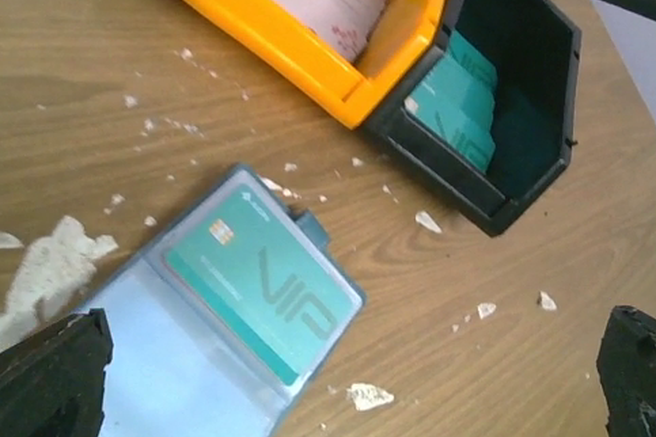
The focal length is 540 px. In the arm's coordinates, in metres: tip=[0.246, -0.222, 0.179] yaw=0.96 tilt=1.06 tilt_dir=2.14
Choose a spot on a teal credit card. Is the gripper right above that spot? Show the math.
Teal credit card: pixel (246, 262)
Spot straight below the gripper: (130, 397)
Offset right in the picture: about 0.041 m
Offset up in the picture: about 0.060 m
Picture right, in the arm's axes = (cos(yaw), sin(yaw)) = (cos(0.96), sin(0.96)) = (0.574, 0.819)
Picture up, in the arm's axes = (-sin(yaw), cos(yaw)) = (-0.819, 0.574)
Move = offset right * picture right + offset up * picture up = 0.041 * (0.574, 0.819) + 0.060 * (-0.819, 0.574) = (-0.026, 0.068) m
New position = tip + move = (0.246, -0.222) + (-0.026, 0.068) = (0.220, -0.154) m
Distance to move = sqrt((-0.026)^2 + 0.068^2) = 0.073 m
Lined up (within 0.02 m)? 0.073 >= 0.02, so no
